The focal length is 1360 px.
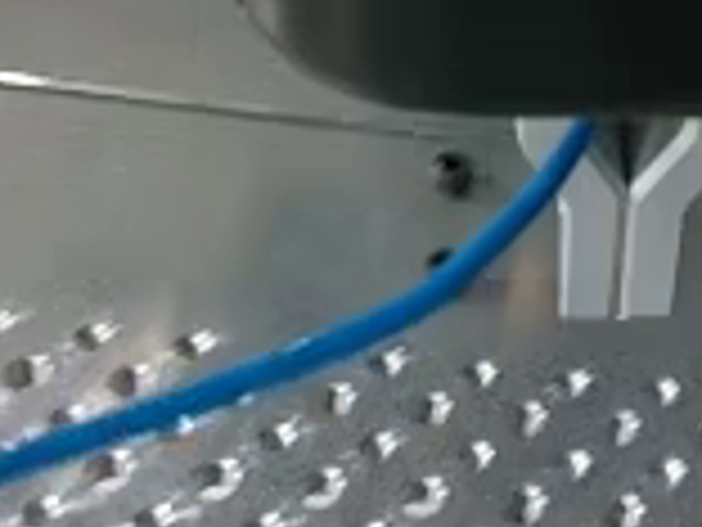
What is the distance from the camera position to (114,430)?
0.902ft

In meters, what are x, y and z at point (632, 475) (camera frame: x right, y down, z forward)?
(0.057, 0.043, 0.276)

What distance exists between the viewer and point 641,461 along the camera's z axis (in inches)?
10.97

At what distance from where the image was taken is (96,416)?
0.911 ft

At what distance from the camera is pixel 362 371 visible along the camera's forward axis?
289mm

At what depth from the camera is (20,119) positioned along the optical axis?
1.075ft

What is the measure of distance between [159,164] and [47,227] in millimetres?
30

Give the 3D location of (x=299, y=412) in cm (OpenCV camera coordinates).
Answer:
(-1.0, 3.0, 28.2)

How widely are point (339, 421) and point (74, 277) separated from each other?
0.066 metres

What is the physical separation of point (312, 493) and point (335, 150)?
9.2 cm

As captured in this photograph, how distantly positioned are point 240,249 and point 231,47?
0.066 meters

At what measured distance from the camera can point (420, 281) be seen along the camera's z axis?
0.300 metres

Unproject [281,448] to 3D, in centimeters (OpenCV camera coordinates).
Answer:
(-1.4, 3.7, 27.6)

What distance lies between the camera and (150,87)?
337 mm

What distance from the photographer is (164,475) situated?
27.2 cm

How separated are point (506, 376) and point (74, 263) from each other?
95 millimetres

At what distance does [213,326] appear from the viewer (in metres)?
0.294

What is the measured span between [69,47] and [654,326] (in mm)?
158
